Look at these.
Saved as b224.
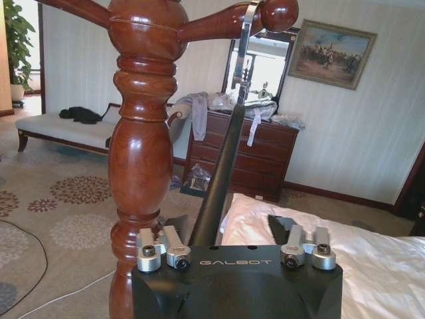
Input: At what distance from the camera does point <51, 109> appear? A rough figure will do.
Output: Roughly 3.6 meters.
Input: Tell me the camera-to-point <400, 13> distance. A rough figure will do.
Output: Looks like 2.7 meters.
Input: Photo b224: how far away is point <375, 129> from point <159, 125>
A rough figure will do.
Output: Roughly 3.5 meters in a straight line.
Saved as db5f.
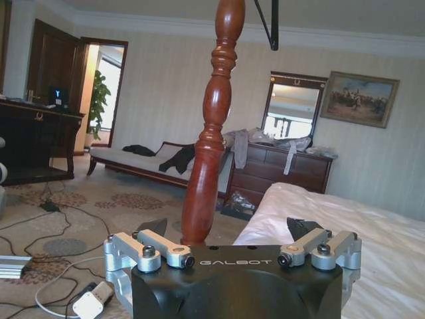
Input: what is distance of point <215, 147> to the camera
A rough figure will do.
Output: Maybe 0.7 meters.
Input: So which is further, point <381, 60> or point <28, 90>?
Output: My answer is point <28, 90>.
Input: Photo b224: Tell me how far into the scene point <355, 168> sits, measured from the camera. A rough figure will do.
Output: Point <355, 168> sits about 3.3 meters away.
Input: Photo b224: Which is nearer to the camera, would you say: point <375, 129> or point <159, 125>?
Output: Point <159, 125> is closer to the camera.
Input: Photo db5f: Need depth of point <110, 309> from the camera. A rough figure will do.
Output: Approximately 1.2 meters.
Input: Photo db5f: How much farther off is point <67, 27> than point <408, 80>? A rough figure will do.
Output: My estimate is 1.1 meters.
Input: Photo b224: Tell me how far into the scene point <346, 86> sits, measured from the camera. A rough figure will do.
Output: That's 3.0 meters.
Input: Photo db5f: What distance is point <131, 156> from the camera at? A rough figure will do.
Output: About 3.5 meters.
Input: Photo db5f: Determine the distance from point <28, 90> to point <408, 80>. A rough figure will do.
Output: roughly 5.1 meters
